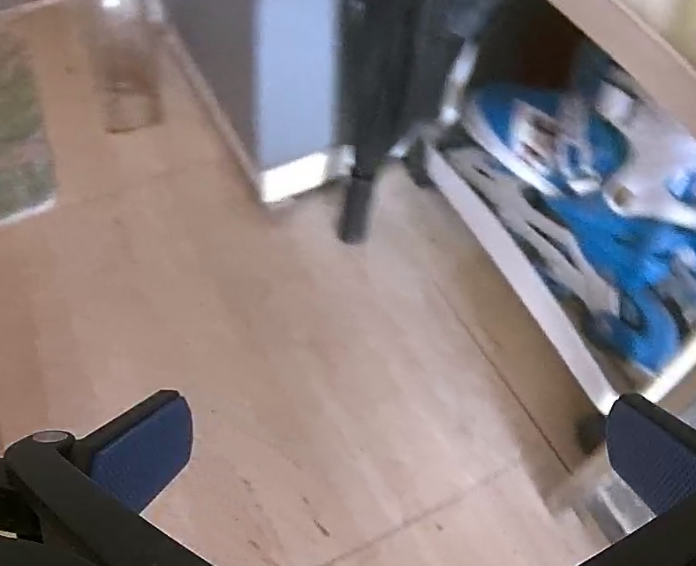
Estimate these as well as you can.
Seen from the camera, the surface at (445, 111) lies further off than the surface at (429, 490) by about 0.112 meters.
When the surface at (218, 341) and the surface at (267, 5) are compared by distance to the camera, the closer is the surface at (267, 5).
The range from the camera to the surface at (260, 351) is 0.598 meters.
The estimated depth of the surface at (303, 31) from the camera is 0.521 meters.
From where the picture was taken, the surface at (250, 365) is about 0.590 meters away.
